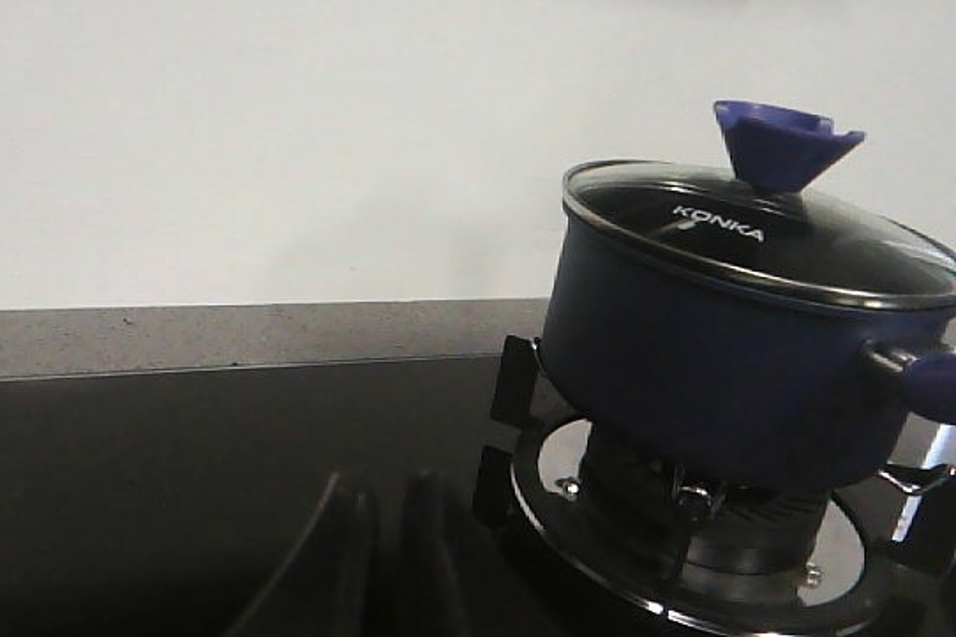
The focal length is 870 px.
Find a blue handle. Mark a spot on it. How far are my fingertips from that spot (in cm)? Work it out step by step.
Where the fingertips would meet: pixel (389, 534), depth ≈ 11.6 cm
Blue handle: pixel (782, 147), depth ≈ 35.1 cm
Forward = object depth − fingertip depth = 35.1 − 11.6 = 23.5 cm
Right of the fingertips ≈ 15.6 cm
Down from the fingertips ≈ -8.9 cm
Distance = √(forward² + right² + down²) = √(23.5² + 15.6² + (-8.9)²) = 29.6 cm
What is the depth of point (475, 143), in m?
0.603
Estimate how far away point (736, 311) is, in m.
0.314
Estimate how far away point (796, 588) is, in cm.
36.1
